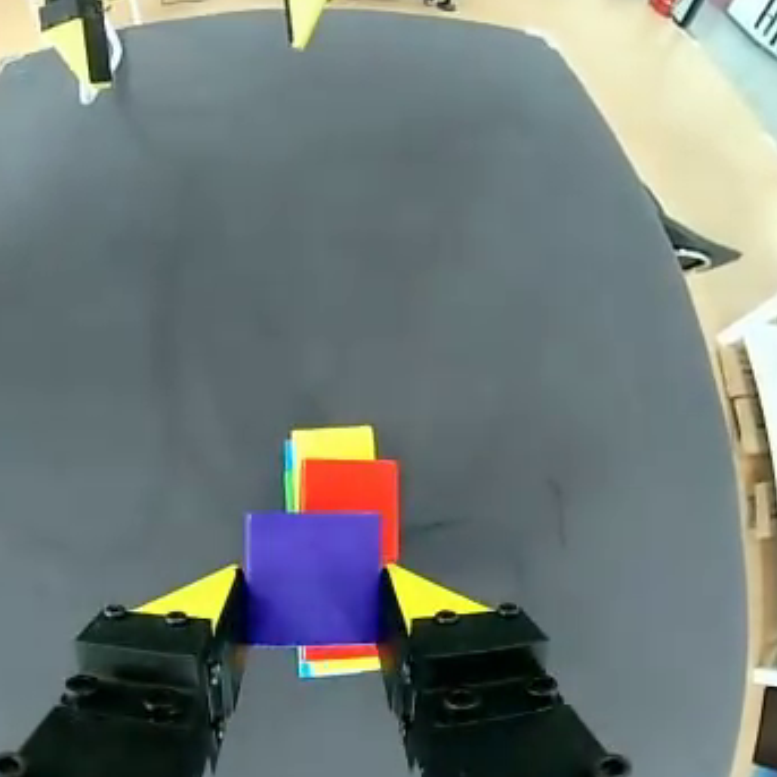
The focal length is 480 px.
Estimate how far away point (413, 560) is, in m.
0.24
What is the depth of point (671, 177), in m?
1.46
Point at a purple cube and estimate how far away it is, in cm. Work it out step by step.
Location: (311, 562)
Endpoints: (245, 578), (379, 578)
Size in pixels = 379 - 245 = 134 px
Physical size ≈ 3.5 cm
Distance = focal length × physical size / size in pixels = 480 × 3.5 / 134 = 12.5 cm
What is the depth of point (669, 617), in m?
0.23
